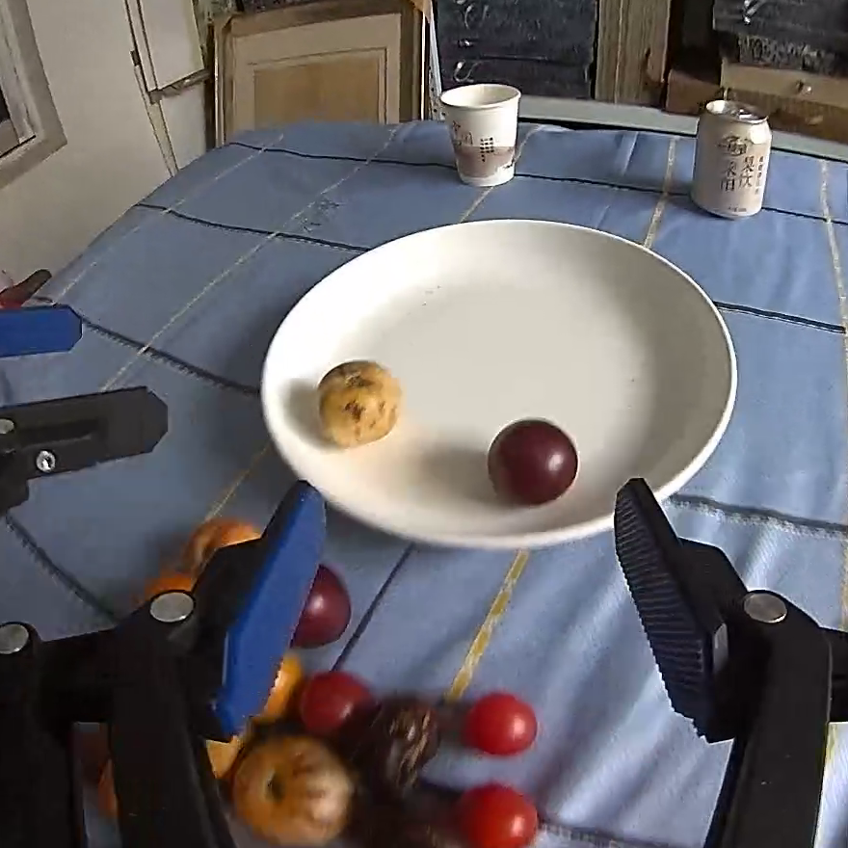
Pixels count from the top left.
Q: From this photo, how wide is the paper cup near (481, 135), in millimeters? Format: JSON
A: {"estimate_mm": 60}
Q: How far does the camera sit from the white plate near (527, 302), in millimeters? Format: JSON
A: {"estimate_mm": 387}
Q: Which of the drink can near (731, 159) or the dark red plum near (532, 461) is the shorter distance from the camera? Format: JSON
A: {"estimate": "dark red plum"}
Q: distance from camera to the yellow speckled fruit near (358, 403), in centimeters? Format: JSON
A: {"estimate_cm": 27.4}
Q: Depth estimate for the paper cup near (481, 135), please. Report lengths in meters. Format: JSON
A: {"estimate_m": 0.506}
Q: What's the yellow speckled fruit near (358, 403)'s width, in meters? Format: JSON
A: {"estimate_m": 0.041}
